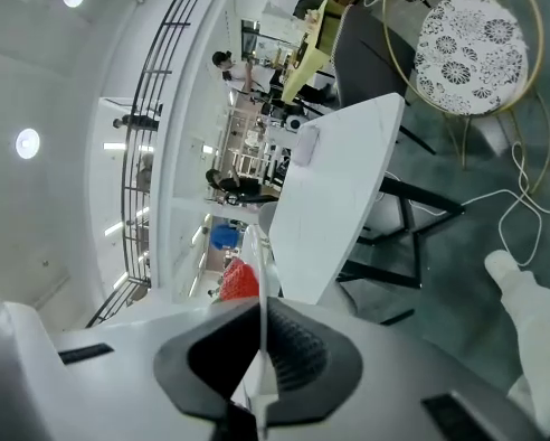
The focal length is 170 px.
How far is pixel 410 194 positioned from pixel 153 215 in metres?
3.965

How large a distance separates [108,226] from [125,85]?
15.123ft

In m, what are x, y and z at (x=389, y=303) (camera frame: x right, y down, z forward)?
(0.721, 0.521, 0.897)

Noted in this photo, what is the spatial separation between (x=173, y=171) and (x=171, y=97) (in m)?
1.452

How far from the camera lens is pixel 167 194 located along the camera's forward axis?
3.063 metres

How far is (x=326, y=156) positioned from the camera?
52.7 centimetres

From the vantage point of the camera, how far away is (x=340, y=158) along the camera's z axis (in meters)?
0.444

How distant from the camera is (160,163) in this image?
9.061ft

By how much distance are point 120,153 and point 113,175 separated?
0.786 metres

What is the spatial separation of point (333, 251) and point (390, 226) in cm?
91.1

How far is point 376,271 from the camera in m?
0.645

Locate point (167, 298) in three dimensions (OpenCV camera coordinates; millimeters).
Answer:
(-2767, 2053, 3676)

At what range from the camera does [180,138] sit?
278.3cm

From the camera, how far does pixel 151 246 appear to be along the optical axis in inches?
128.48

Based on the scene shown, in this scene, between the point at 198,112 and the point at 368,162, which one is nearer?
the point at 368,162

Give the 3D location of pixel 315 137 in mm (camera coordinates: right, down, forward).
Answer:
(163, -325, 614)

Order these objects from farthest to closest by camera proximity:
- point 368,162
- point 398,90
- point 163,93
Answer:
point 163,93 > point 398,90 > point 368,162

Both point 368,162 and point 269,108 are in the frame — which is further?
point 269,108

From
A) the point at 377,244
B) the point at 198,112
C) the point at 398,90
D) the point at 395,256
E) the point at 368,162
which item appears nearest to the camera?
the point at 368,162

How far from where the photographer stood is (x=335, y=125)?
0.493 meters

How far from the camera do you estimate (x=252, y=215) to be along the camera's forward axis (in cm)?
359.2

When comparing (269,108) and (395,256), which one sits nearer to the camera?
(395,256)

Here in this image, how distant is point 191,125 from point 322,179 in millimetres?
3871
